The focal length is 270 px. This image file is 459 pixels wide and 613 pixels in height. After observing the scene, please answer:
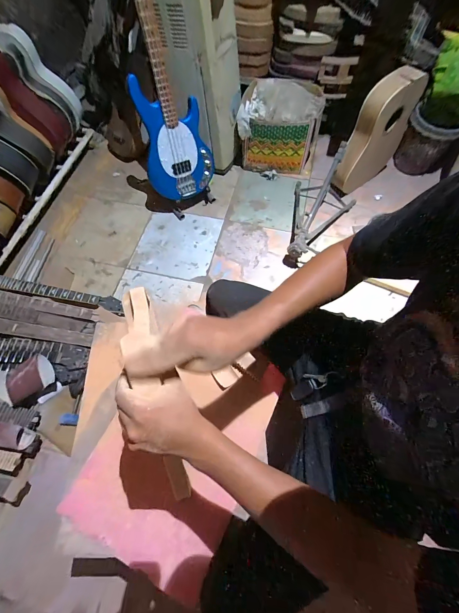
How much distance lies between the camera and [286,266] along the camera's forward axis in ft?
4.282

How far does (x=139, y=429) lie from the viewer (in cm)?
32.0

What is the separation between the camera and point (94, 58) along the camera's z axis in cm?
135.2

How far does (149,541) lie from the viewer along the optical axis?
546 millimetres

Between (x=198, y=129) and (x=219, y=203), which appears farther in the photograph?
(x=219, y=203)

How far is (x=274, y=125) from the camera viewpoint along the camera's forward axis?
1320mm

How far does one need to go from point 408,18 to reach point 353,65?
0.302 m

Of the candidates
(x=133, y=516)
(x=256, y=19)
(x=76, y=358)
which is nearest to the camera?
(x=133, y=516)

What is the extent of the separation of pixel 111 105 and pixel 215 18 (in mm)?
844

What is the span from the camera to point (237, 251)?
4.392 feet

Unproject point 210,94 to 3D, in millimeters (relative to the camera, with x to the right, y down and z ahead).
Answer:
(-85, -937, 1197)

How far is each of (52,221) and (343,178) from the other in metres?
1.522

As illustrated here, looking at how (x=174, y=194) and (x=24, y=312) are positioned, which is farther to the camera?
(x=174, y=194)

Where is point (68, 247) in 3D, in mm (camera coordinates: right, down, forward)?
(-839, -307, 1408)

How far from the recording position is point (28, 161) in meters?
1.282

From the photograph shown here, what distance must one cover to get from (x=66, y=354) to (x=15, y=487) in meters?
0.447

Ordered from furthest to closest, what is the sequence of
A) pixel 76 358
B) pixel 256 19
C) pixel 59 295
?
pixel 256 19 > pixel 59 295 > pixel 76 358

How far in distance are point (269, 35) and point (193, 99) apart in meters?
0.593

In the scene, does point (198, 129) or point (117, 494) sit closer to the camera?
point (117, 494)

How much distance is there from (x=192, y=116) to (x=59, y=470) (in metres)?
1.492

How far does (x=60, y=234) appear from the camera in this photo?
4.657ft

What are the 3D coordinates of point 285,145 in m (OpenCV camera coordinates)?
(0.283, -0.819, 1.379)

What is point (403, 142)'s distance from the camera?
4.551 feet
